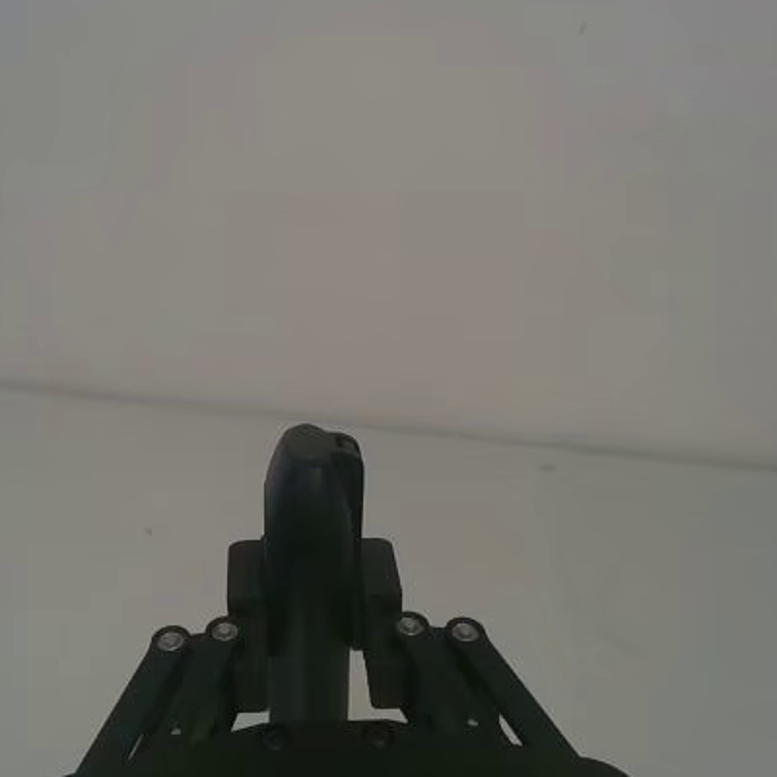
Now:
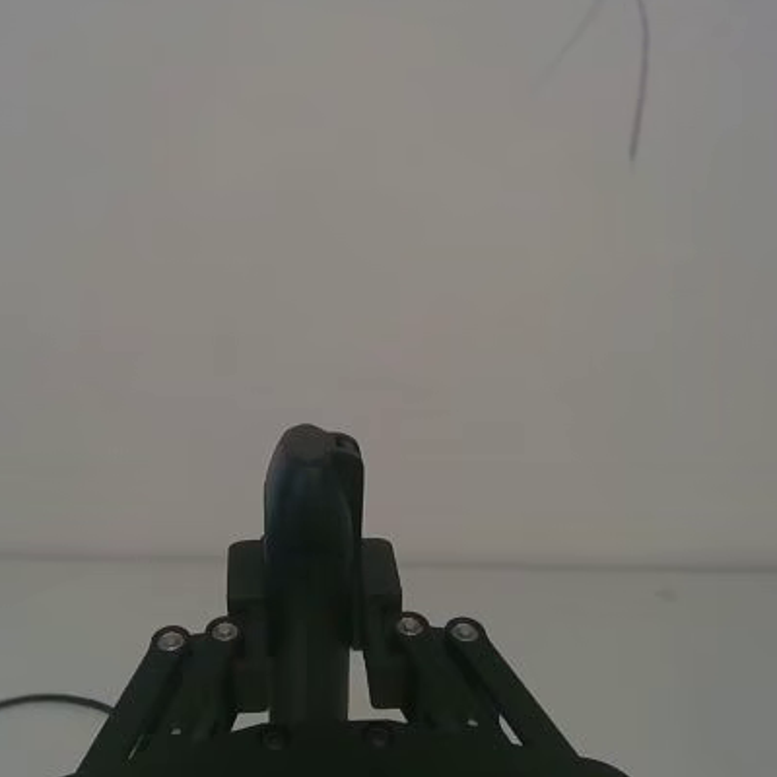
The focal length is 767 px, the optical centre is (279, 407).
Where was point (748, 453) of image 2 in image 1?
[686, 342]
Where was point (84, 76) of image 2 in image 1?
out of view
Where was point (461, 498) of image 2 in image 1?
[388, 357]
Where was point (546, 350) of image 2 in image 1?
[502, 203]
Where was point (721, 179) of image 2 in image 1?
[720, 27]
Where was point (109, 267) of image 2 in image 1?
[25, 41]
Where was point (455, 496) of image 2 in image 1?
[382, 355]
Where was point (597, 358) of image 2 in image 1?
[553, 218]
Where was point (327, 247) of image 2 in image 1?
[279, 50]
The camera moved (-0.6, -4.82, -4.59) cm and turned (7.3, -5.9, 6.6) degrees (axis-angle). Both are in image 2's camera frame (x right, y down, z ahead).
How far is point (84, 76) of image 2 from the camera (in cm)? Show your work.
Same point in image 1: out of view, so can't triangulate
Depth: about 53.4 cm
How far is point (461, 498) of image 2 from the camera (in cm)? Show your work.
Same point in image 1: (388, 357)
Lens distortion: small
With the camera's turn undone = (388, 357) rotated by (-7.3, 5.9, -6.6) degrees = (469, 438)
Shift in y = 438 - 498 = -60 px
Pixels from centre = 438 - 407 = 31 px
Depth = (focal length * move down - pixels from centre * move ahead) / shift = (767 * (-4.82) - 31 * (-4.59)) / (-60) = (-3696.94 - (-142.29)) / (-60) = -3554.65 / (-60) = 59.2 cm
